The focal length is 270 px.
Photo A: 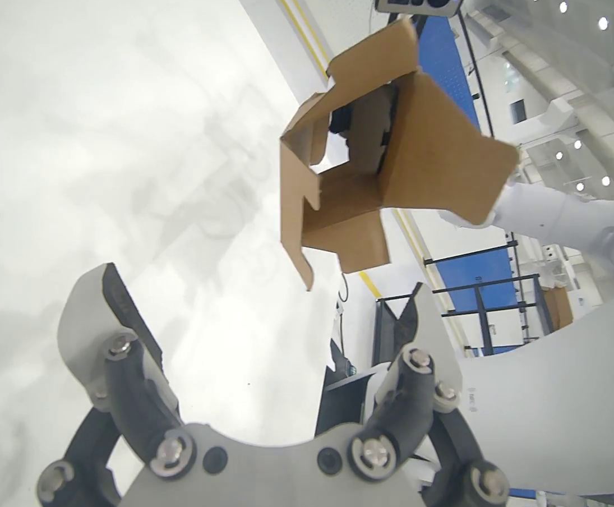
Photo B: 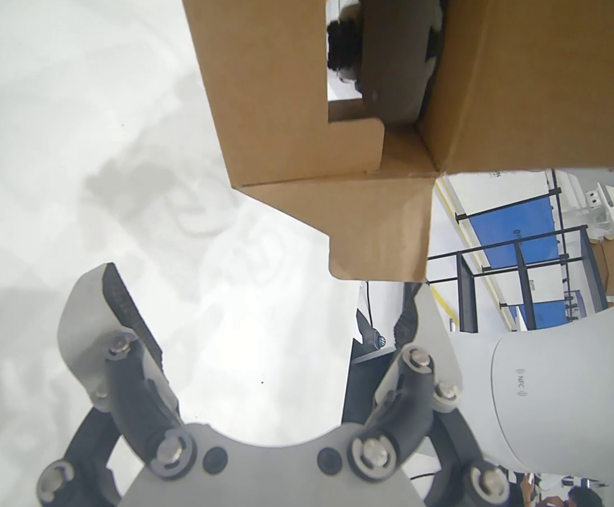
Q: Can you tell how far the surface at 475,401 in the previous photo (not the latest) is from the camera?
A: Around 0.432 m.
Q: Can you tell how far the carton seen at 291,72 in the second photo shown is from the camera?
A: 0.083 m, roughly.
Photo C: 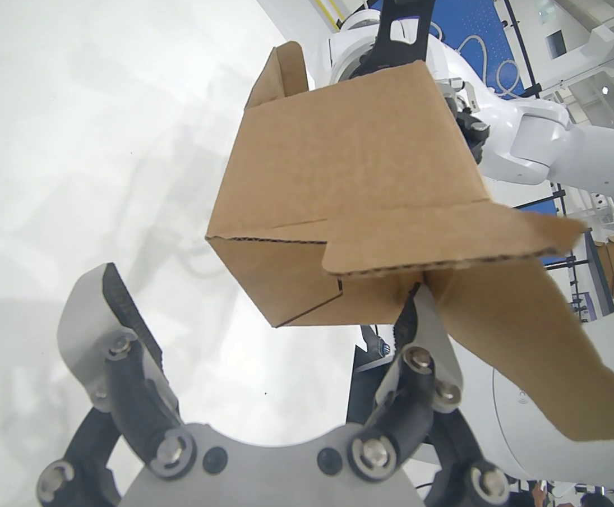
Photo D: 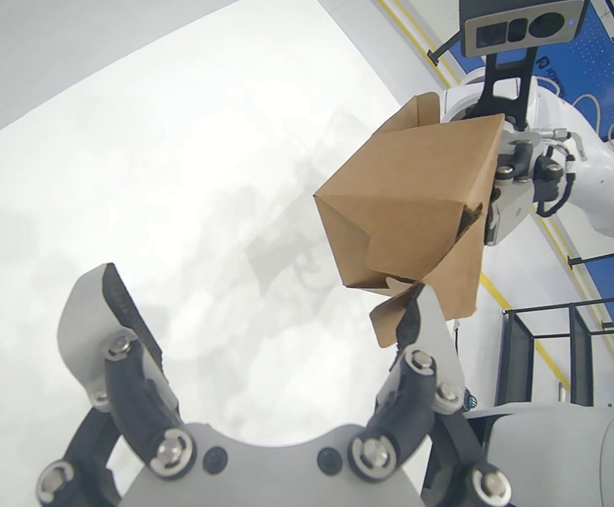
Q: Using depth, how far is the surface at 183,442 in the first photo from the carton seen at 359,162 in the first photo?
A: 0.199 m or so.
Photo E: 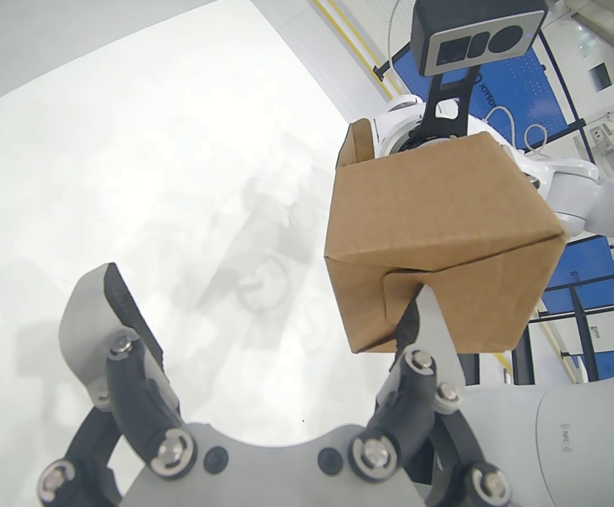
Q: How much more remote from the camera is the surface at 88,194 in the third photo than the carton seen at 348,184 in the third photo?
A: By about 0.117 m.
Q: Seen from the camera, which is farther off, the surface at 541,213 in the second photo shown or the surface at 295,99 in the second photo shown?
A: That would be the surface at 541,213 in the second photo shown.
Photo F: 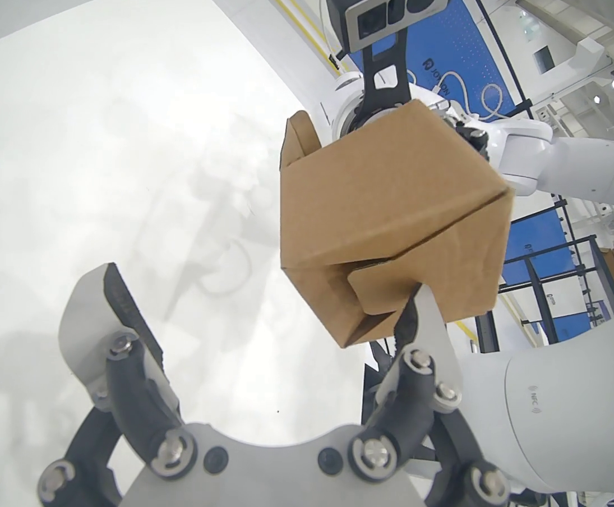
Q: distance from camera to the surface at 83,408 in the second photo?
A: I'd estimate 0.149 m.
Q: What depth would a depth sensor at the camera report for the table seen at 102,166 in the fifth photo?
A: It's roughly 0.230 m from the lens.
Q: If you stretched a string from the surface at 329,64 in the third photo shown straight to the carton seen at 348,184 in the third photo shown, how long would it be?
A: approx 0.230 m
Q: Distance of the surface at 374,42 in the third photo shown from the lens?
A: I'd estimate 0.214 m.
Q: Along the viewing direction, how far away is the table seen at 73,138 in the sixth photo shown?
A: Around 0.222 m.
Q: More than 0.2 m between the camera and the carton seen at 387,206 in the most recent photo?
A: no
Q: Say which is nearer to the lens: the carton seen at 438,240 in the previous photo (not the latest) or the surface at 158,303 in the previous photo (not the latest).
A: The carton seen at 438,240 in the previous photo (not the latest), by the look of it.
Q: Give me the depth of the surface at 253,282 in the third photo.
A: I'd say 0.107 m.
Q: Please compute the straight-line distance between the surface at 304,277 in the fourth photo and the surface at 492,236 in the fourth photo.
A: 0.191 m
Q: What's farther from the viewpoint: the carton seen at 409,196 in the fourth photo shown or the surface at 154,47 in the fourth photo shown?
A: The surface at 154,47 in the fourth photo shown, by depth.
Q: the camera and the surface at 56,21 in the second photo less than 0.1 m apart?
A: no
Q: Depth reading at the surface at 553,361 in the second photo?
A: 0.373 m or so.
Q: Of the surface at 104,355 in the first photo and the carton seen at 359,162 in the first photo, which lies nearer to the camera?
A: That would be the surface at 104,355 in the first photo.
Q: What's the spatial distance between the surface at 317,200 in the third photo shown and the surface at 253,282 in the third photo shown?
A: Roughly 0.046 m in a straight line.
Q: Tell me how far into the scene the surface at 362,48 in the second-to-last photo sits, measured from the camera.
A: 2.490 m or so.
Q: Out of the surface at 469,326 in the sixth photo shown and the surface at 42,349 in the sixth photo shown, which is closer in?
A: The surface at 42,349 in the sixth photo shown, I think.
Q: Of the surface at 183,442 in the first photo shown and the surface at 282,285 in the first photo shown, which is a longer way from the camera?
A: The surface at 282,285 in the first photo shown is the farther one.
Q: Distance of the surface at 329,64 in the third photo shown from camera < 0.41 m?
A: yes
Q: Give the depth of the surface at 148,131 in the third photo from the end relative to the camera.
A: Its depth is about 0.241 m.
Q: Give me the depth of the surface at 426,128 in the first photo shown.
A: Depth: 0.142 m.
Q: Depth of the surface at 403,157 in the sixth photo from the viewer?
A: 0.115 m.
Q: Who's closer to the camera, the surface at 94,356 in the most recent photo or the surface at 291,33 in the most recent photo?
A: Going with the surface at 94,356 in the most recent photo.
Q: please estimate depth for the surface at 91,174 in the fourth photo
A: It's about 0.201 m away.
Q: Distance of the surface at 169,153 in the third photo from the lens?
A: I'd say 0.265 m.
